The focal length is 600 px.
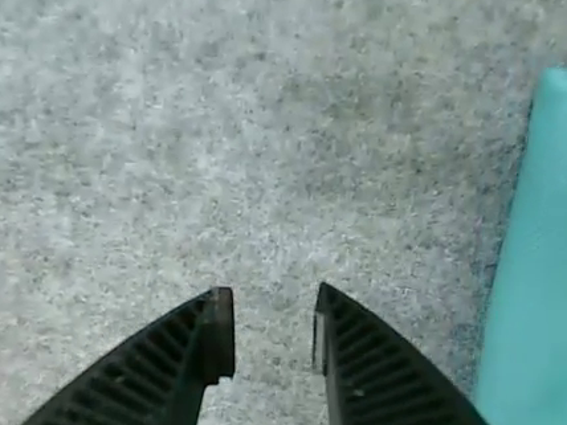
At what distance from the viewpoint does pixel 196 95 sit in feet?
0.460

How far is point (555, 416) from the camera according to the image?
0.174 meters

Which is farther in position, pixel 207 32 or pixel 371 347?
pixel 207 32

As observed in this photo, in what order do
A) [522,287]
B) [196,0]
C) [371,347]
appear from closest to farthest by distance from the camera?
[371,347], [196,0], [522,287]

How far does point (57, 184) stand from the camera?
14.8cm

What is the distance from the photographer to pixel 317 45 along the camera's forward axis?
0.449 feet

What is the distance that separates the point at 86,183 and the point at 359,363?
0.083 m

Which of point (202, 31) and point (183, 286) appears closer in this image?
point (202, 31)

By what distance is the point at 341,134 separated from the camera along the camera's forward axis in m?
0.146

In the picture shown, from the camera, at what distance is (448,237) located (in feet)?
0.518

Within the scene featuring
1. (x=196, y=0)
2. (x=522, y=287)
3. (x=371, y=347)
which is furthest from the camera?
(x=522, y=287)

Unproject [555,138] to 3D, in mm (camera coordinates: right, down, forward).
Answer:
(63, -17, 142)

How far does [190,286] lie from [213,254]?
12 millimetres

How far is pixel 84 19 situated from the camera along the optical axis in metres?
0.133

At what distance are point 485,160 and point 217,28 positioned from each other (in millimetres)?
72

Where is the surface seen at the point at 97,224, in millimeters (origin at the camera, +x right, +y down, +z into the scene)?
(-48, 3, 153)

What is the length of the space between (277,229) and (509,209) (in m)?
0.059

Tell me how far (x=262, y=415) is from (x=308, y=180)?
0.242ft

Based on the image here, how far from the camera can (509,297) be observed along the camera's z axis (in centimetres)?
16.0

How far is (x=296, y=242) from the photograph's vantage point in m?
0.157

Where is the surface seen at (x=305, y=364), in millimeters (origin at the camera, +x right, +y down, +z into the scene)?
(6, 43, 172)

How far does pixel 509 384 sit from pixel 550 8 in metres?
0.099

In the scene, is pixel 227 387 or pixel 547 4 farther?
pixel 227 387
